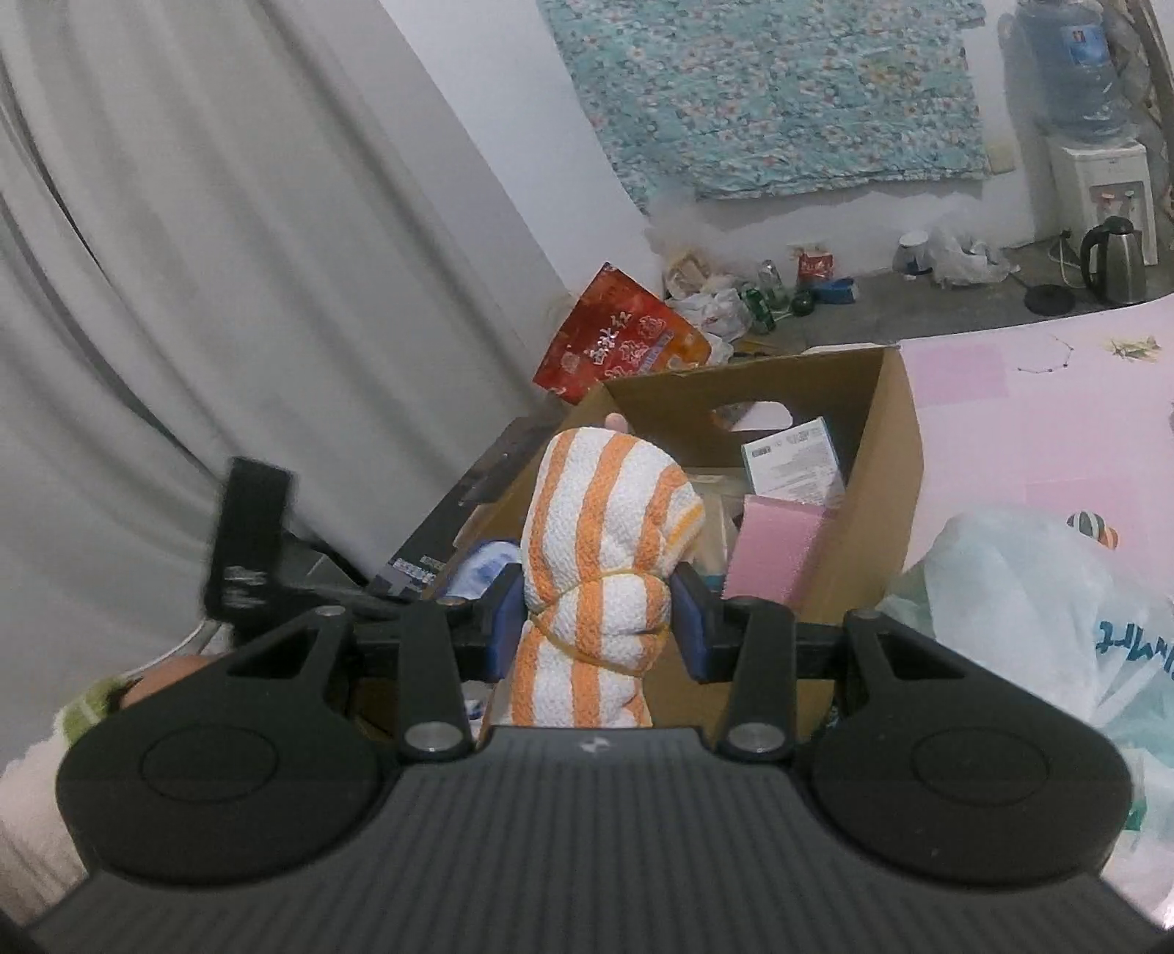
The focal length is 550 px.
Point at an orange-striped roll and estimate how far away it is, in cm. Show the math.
Pixel: (613, 518)
Edges: (524, 569), (669, 606)
Apparent size = √((669 - 524)² + (606 - 569)²) = 150 px
Real size ≈ 3.5 cm
Distance = focal length × real size / apparent size = 550 × 3.5 / 150 = 12.8 cm
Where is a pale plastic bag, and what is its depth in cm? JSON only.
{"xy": [1017, 591], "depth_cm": 22.4}
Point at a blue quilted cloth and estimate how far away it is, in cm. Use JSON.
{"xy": [731, 97], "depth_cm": 134.2}
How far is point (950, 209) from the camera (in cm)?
129.1
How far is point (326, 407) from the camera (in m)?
1.438
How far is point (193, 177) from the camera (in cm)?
108.0
